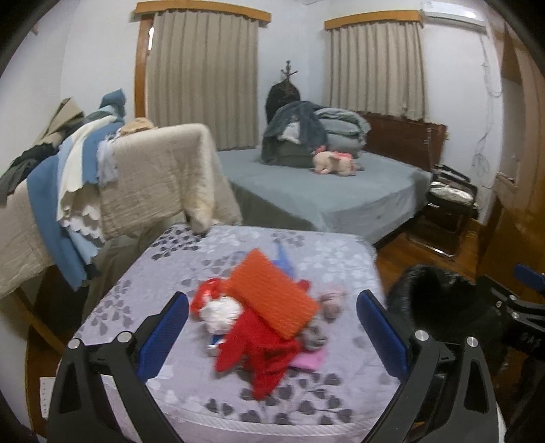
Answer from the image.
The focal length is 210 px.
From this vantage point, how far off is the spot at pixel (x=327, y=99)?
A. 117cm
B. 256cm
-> B. 256cm
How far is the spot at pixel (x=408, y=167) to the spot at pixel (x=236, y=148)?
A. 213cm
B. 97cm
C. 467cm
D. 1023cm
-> A. 213cm
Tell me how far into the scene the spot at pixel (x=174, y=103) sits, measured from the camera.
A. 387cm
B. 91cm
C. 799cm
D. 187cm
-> D. 187cm
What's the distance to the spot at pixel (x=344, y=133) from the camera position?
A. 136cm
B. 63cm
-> A. 136cm
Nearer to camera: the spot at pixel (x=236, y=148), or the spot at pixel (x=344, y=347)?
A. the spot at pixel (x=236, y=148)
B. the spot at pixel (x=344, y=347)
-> B. the spot at pixel (x=344, y=347)
